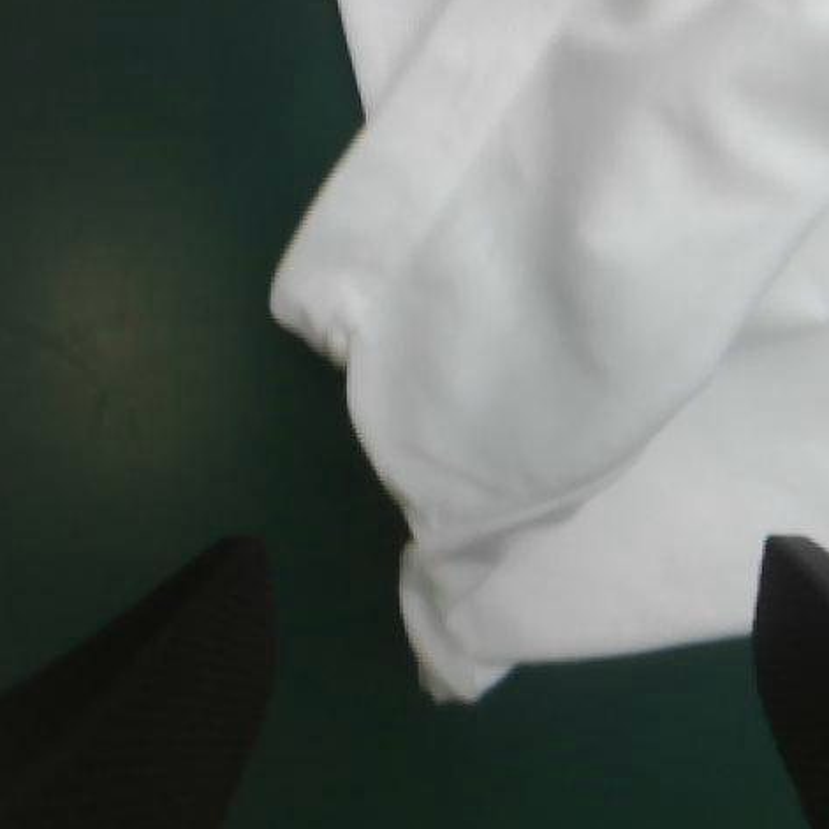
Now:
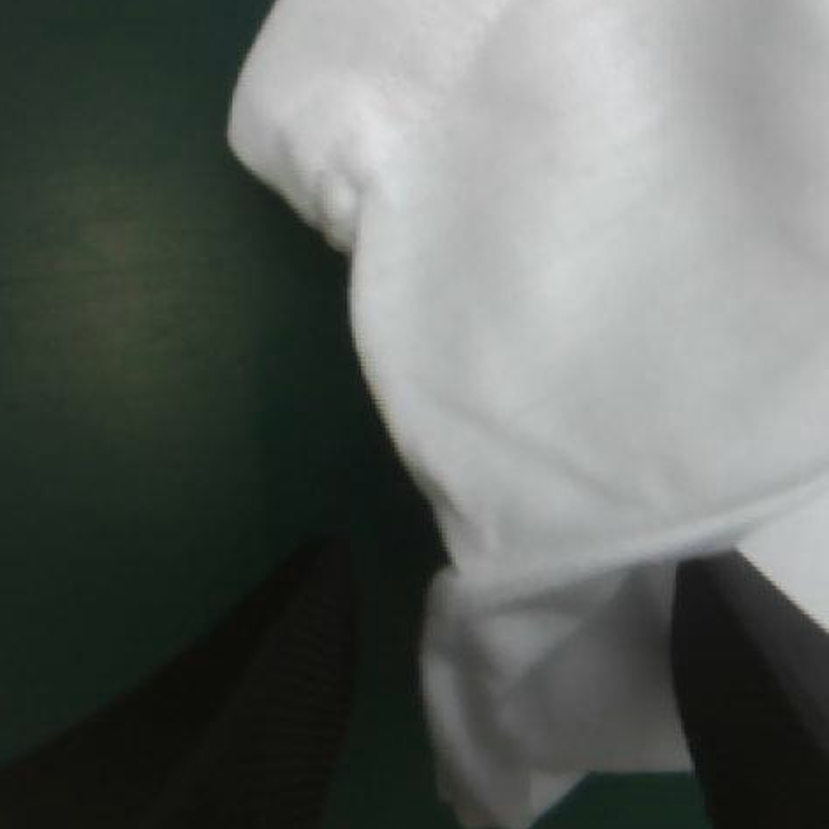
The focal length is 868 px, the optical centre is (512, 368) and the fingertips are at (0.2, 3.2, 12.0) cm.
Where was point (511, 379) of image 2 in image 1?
[441, 434]
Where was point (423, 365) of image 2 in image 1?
[392, 430]
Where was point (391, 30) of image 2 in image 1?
[361, 247]
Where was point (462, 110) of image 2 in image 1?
[404, 289]
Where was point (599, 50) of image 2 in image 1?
[478, 251]
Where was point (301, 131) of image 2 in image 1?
[313, 302]
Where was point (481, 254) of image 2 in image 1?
[420, 366]
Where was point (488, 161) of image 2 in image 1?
[420, 314]
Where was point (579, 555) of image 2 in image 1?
[481, 527]
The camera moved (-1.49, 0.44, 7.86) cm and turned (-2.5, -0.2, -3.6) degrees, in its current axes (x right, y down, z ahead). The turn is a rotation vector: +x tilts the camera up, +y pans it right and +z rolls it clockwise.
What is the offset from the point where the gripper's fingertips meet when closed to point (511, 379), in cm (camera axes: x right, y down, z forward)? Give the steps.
In image 1: (441, 434)
Lens distortion: small
Corrected for the turn = (441, 434) rotated by (2.5, 0.2, 3.6) degrees = (441, 392)
Disparity in x = 441 - 511 = -70 px
Pixels from centre = 441 - 512 = -71 px
Depth = (focal length * move right - pixels from centre * move ahead) / disparity = (868 * (-1.49) - (-71) * 7.86) / (-70) = (-1293.32 - (-558.06)) / (-70) = -735.26 / (-70) = 10.5 cm
Right of the camera = (x - centre x) * depth / focal length = (511 - 512) * 10.5 / 868 = 0.0 cm
Down from the camera = (y - centre y) * depth / focal length = (379 - 368) * 10.5 / 868 = 0.1 cm
Offset = (right, down, depth) - fingertips = (0.0, 0.1, 10.5) - (0.2, 3.2, 12.0) = (-0.2, -3.1, -1.5) cm
Between the fingers? no
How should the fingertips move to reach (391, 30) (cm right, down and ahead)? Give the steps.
In image 1: (361, 247)
Lens distortion: small
Corrected for the turn = (361, 247) rotated by (2.5, 0.2, 3.6) degrees = (372, 199)
Disparity in y = 199 - 30 = 169 px
Pixels from centre = 199 - 368 = -169 px
Depth = (focal length * move down - pixels from centre * move ahead) / disparity = (868 * 0.44 - (-169) * 7.86) / 169 = (381.92 - (-1328.34)) / 169 = 1710.26 / 169 = 10.1 cm
Right of the camera = (x - centre x) * depth / focal length = (391 - 512) * 10.1 / 868 = -1.4 cm
Down from the camera = (y - centre y) * depth / focal length = (30 - 368) * 10.1 / 868 = -3.9 cm
Offset = (right, down, depth) - fingertips = (-1.4, -3.9, 10.1) - (0.2, 3.2, 12.0) = (-1.6, -7.1, -1.9) cm
Between the fingers? no
